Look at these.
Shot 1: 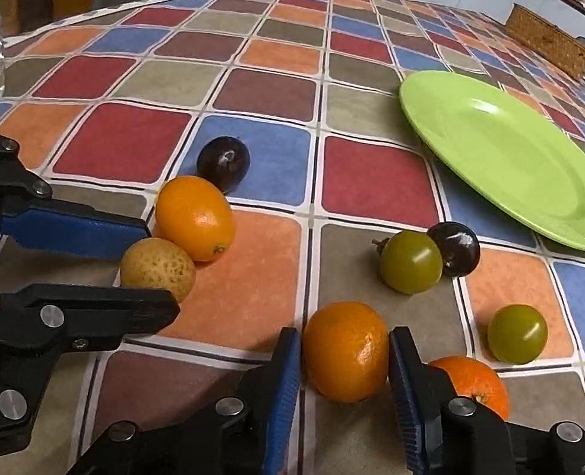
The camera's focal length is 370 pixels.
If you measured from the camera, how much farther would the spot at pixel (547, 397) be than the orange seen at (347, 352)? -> 0.022 m
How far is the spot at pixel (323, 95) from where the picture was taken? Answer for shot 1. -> 0.262 m
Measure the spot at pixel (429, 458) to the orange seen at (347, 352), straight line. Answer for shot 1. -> 0.048 m
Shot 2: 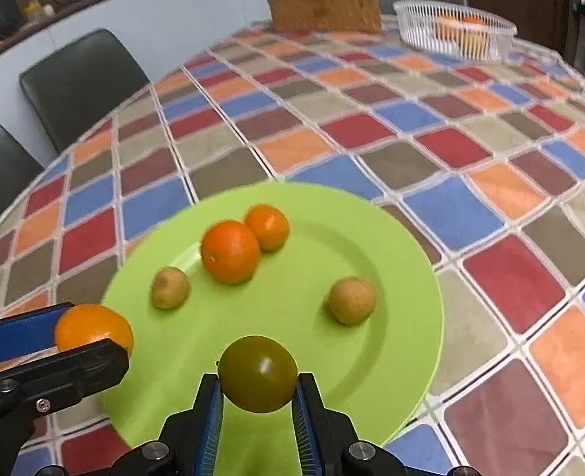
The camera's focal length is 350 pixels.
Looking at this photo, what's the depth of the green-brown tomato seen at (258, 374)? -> 0.105 m
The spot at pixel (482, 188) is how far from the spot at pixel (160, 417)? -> 0.310 m
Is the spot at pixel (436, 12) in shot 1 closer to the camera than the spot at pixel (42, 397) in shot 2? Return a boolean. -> False
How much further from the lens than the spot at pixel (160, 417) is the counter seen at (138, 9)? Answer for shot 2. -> 0.878 m
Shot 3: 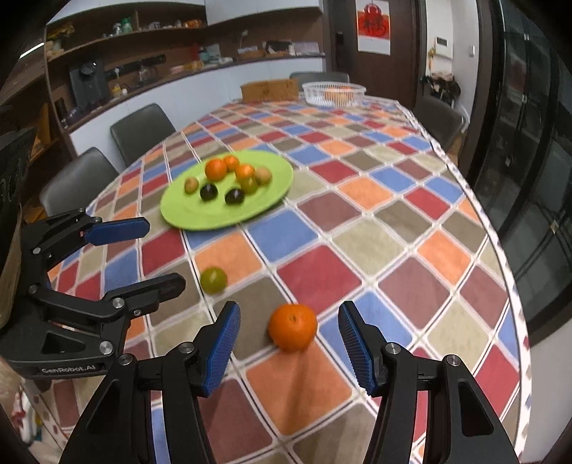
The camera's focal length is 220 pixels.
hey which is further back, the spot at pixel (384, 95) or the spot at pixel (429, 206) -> The spot at pixel (384, 95)
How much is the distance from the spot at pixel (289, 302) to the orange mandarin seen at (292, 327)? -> 0.049 m
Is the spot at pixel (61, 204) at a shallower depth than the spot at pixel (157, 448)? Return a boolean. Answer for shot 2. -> False
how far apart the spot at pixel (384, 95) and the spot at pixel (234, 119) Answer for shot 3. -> 1.990 m
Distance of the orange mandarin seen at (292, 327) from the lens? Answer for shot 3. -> 0.160 m
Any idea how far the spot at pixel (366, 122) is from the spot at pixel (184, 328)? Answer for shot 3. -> 0.673 m
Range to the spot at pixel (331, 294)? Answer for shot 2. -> 0.201 m
